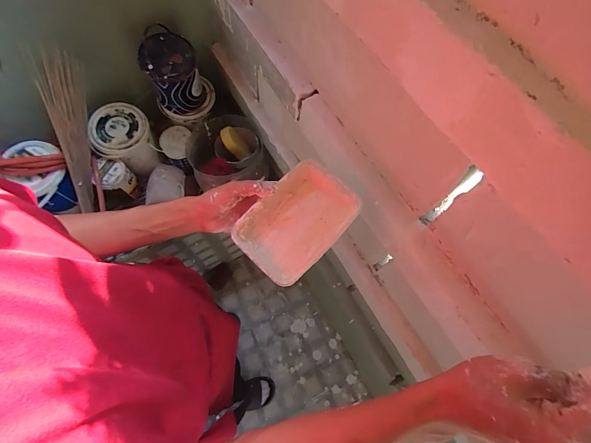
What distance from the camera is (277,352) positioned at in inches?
55.61

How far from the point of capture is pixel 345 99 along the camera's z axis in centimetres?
53.9

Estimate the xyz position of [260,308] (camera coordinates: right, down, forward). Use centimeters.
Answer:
(-16.8, 41.7, 147.0)

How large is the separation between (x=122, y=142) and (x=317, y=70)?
67.4cm

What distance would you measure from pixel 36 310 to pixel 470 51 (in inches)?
15.41

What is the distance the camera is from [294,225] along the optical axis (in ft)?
1.517

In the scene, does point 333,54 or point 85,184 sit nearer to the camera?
point 333,54

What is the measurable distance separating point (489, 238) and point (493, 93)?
0.197m

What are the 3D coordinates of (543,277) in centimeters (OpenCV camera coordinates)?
(27.5, 6.3, 34.1)

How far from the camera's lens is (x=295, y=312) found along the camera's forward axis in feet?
4.861

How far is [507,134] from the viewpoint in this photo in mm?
266

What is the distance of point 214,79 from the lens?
111.6cm

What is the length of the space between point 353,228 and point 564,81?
0.545 m

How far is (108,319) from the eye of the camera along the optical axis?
0.928 ft

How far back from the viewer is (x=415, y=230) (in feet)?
1.672

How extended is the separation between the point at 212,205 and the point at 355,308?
0.726m

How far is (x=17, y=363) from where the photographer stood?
0.188 metres

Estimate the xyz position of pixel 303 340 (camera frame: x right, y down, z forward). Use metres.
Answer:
(0.038, 0.561, 1.444)

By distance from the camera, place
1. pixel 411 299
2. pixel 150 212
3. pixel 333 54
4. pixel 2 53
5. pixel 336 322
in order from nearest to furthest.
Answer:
1. pixel 150 212
2. pixel 333 54
3. pixel 411 299
4. pixel 2 53
5. pixel 336 322

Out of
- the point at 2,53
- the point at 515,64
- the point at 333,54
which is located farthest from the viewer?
the point at 2,53

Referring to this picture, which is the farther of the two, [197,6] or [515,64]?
[197,6]

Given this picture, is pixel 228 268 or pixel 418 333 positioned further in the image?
pixel 228 268

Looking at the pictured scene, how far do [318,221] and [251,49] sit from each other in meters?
0.492
